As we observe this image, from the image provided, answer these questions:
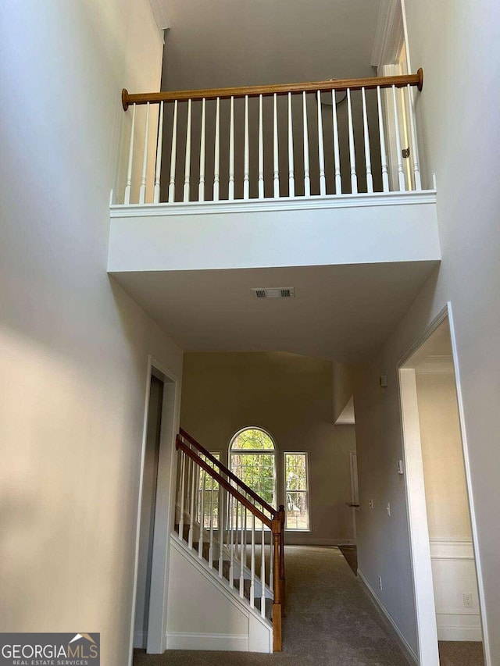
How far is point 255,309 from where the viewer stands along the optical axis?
3.32 m

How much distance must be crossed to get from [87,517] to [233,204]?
6.29 ft

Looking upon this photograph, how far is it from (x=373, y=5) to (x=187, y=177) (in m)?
2.80

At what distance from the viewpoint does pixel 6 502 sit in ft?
5.50

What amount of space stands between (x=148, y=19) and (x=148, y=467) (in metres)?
3.90

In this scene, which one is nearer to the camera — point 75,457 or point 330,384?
point 75,457

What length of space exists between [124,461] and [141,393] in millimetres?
535

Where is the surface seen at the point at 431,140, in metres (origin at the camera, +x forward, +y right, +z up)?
(2.73, 1.09, 1.16)

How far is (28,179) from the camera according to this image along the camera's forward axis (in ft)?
6.10

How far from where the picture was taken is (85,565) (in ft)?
7.62

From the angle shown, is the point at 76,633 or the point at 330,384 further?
the point at 330,384

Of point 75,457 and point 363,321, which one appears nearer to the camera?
point 75,457

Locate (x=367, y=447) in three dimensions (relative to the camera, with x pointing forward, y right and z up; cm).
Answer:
(539, 140, -137)

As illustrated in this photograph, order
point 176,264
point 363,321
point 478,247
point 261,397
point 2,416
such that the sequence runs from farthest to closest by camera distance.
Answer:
point 261,397, point 363,321, point 176,264, point 478,247, point 2,416

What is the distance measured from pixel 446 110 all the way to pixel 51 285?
2197 millimetres

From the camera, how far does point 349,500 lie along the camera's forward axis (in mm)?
9406

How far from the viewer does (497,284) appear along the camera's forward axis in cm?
177

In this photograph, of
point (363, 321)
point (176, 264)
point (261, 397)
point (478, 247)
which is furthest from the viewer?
point (261, 397)

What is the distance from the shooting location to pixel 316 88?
2.96 metres

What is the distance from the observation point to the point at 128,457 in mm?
2979

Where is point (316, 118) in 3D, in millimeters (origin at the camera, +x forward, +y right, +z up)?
(5570, 822, 2644)

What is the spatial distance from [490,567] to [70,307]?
7.21 feet

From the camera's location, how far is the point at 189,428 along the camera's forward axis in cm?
1003
